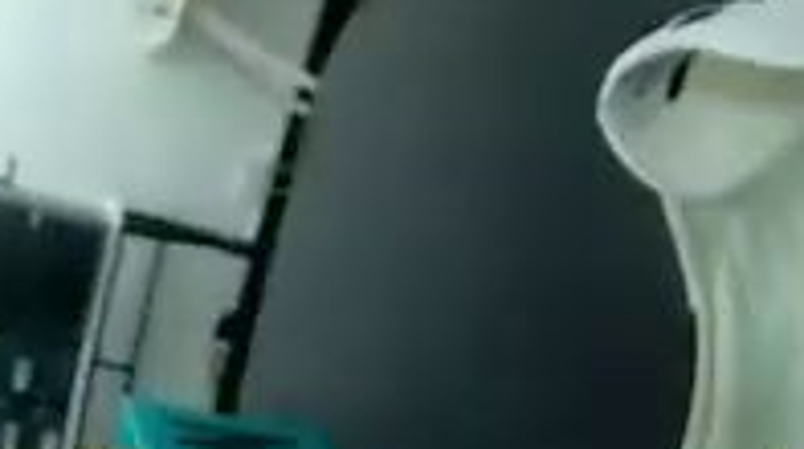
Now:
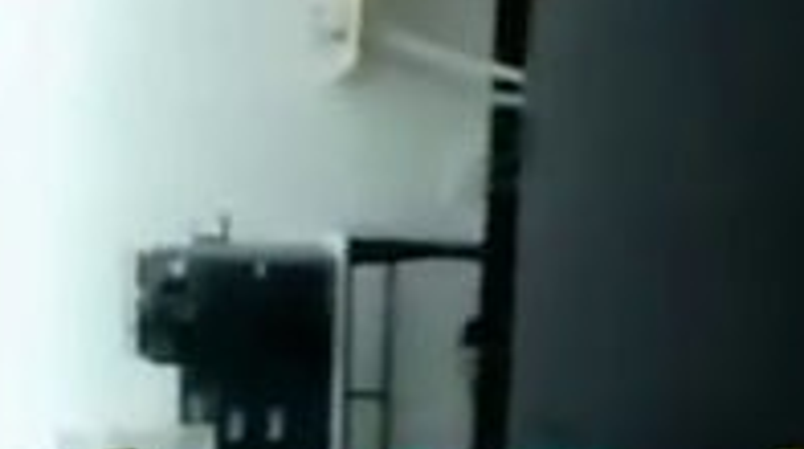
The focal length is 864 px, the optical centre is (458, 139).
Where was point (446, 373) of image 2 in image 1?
[194, 360]
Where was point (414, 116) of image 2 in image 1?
[215, 105]
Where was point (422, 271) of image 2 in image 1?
[191, 256]
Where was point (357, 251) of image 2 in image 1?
[131, 221]
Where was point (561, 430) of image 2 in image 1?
[278, 406]
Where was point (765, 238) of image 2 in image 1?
[485, 258]
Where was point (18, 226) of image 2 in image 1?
out of view
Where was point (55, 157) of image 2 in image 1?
out of view
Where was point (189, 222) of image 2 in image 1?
out of view
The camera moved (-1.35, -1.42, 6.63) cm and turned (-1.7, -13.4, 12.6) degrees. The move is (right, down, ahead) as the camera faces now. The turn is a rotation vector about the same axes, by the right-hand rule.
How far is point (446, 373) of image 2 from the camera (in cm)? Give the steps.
In image 1: (194, 360)
Lens distortion: too large to triangulate
Estimated depth: about 313.3 cm
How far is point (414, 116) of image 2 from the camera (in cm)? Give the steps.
In image 1: (215, 105)
Lens distortion: small
Without the rotation = (215, 105) rotated by (1.7, 13.4, -12.6) degrees = (417, 111)
Disparity in y = 111 - 116 = -5 px, too small to triangulate
Estimated depth: about 313.4 cm
